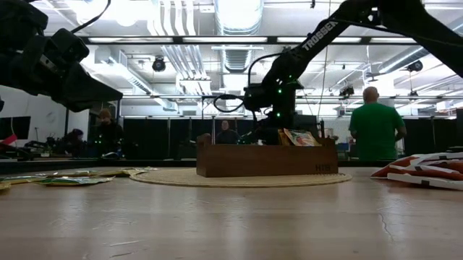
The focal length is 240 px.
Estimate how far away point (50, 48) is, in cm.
33.2
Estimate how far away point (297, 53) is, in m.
0.574
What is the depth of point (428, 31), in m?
0.434
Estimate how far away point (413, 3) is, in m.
0.440
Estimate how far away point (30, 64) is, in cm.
29.3
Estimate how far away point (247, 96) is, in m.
0.635
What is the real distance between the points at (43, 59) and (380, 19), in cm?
61.0
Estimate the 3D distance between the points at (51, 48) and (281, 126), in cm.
46.2
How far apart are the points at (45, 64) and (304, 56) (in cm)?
49.9
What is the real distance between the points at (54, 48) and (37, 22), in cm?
10.8
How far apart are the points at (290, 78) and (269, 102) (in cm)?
8.0
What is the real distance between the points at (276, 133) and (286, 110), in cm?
8.9
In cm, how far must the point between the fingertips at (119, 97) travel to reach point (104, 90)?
2.3
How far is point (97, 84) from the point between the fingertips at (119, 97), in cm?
3.6
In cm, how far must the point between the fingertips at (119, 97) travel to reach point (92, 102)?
4.3
